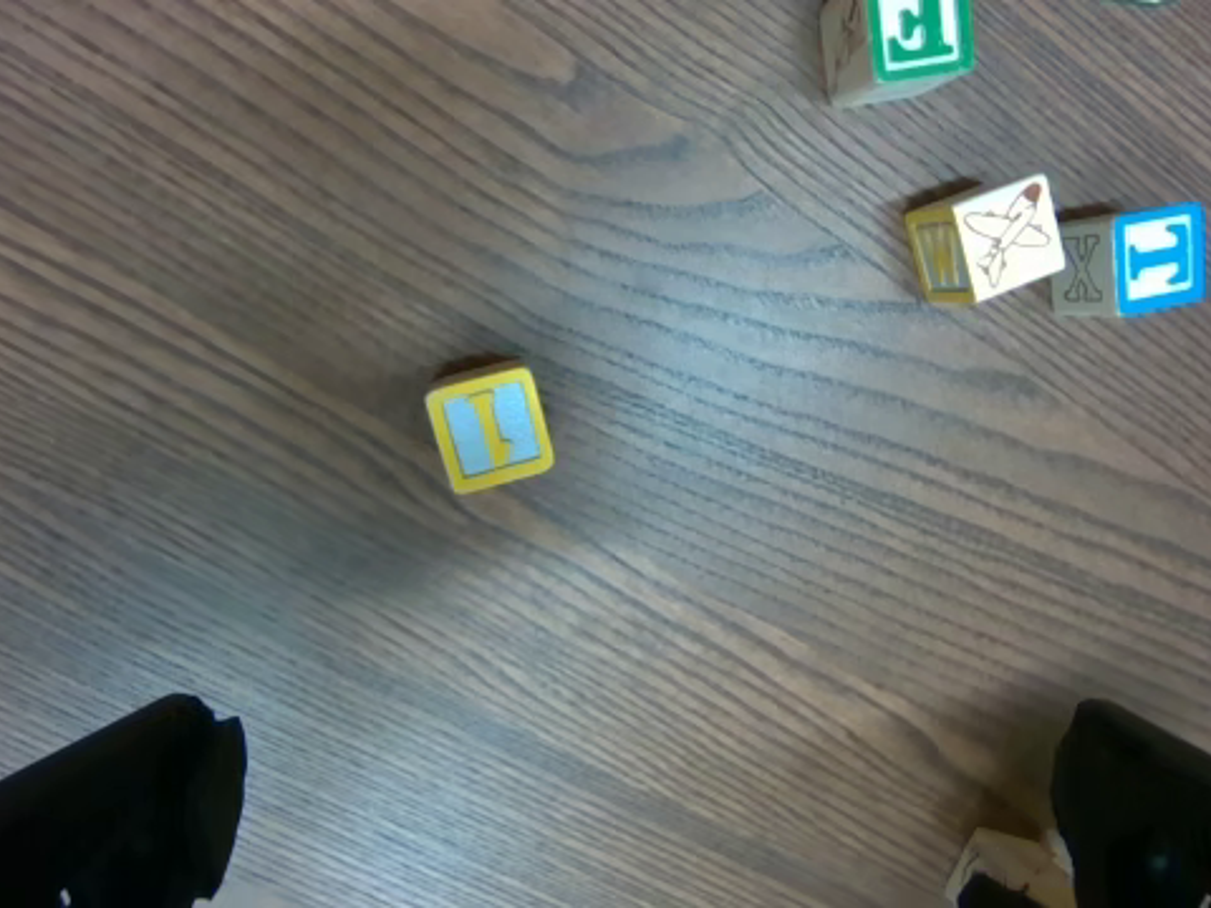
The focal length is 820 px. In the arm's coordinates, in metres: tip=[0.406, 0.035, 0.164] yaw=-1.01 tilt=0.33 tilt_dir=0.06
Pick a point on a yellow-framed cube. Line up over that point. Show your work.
Yellow-framed cube: pixel (490, 432)
Spot straight below the gripper: (530, 474)
Error right in the picture ≈ -0.012 m
Error up in the picture ≈ 0.018 m
Picture right, in the arm's axes = (cos(yaw), sin(yaw)) = (cos(-1.01), sin(-1.01)) = (0.532, -0.847)
Picture up, in the arm's axes = (-sin(yaw), cos(yaw)) = (0.847, 0.532)
Move = error right × picture right + error up × picture up = -0.012 × (0.532, -0.847) + 0.018 × (0.847, 0.532) = (0.009, 0.020) m
Goal = tip + move = (0.406, 0.035) + (0.009, 0.020) = (0.415, 0.055) m
Length of the move = √(0.009² + 0.020²) = 0.022 m
Already lined up (within 0.02 m)? 0.022 ≥ 0.02, so no
